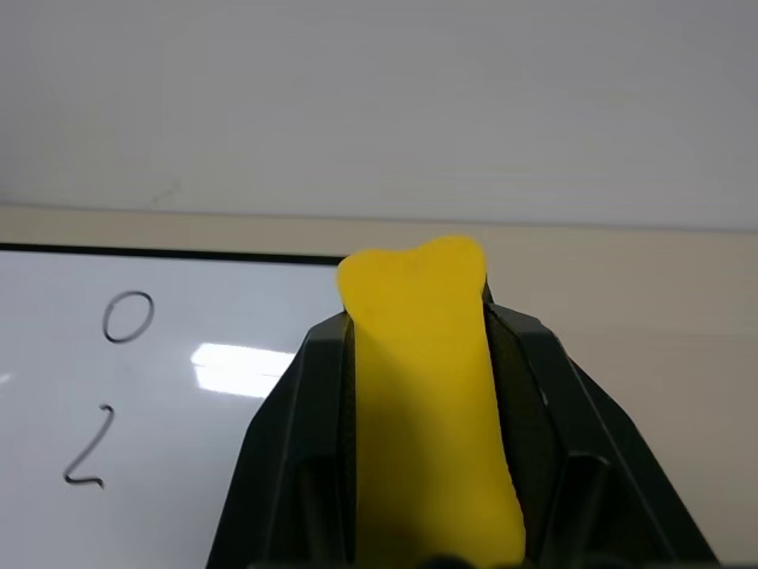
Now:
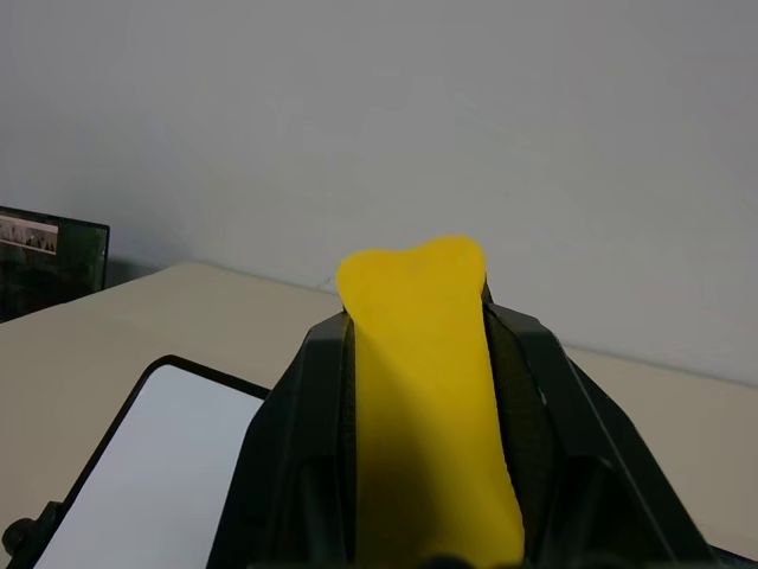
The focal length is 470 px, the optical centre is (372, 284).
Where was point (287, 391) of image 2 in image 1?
on the gripper
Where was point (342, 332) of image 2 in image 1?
on the gripper
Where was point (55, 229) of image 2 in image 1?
out of view
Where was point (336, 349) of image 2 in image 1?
on the gripper
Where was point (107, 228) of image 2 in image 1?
out of view
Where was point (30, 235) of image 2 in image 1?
out of view
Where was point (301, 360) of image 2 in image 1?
on the gripper
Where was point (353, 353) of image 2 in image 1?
on the gripper
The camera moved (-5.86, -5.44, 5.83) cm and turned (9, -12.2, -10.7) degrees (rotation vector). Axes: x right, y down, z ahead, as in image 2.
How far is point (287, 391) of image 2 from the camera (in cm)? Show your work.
Same point in image 1: it moves with the camera, so can't triangulate
Depth by eye ≈ 7.1 cm
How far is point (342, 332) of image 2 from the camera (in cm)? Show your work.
Same point in image 1: it moves with the camera, so can't triangulate
Depth by eye ≈ 8.5 cm
